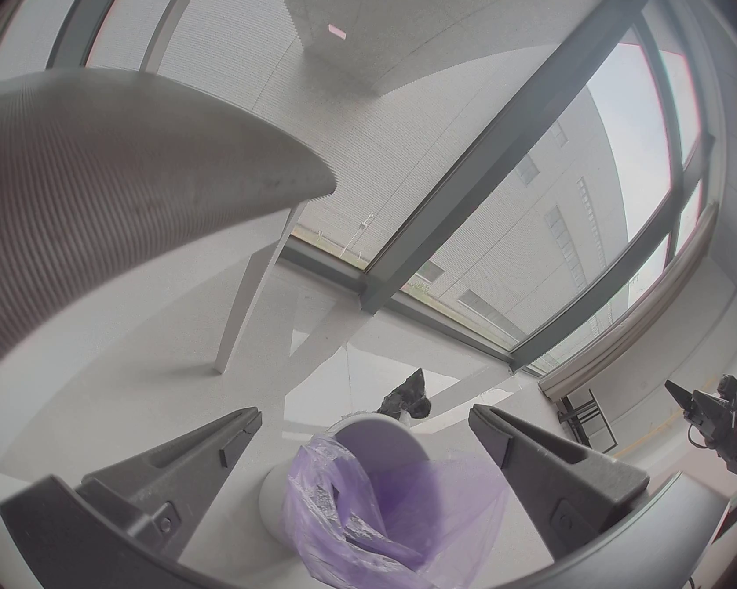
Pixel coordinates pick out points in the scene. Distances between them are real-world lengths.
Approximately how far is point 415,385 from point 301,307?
38.0cm

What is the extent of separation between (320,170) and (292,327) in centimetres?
48.2

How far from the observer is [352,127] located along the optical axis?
1.852ft

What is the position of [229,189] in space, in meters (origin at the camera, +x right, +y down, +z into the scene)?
(-0.058, -0.045, 0.081)

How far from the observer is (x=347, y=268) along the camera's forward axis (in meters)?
0.847

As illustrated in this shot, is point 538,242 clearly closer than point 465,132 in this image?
No

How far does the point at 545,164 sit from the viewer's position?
2.183ft

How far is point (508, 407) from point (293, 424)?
4.115ft

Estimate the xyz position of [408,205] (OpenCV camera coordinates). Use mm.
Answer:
(139, -304, 746)

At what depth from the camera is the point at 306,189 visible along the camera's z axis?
0.145 meters

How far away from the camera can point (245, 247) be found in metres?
0.169

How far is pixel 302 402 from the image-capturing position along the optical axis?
46.3cm

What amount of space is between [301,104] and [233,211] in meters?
0.651

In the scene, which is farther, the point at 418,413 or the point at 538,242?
the point at 538,242

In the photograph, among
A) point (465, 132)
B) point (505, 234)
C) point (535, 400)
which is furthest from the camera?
point (535, 400)

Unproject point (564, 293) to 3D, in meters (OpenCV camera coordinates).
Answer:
(1.231, -0.012, 1.168)

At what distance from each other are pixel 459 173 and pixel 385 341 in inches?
23.99

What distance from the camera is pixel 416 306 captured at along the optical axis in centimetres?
101.6

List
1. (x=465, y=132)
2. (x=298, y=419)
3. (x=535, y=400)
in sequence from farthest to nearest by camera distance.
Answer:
(x=535, y=400)
(x=465, y=132)
(x=298, y=419)

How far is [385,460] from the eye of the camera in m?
0.304

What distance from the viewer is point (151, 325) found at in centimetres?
34.0

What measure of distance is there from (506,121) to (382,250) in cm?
60.3

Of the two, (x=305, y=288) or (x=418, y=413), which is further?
(x=305, y=288)
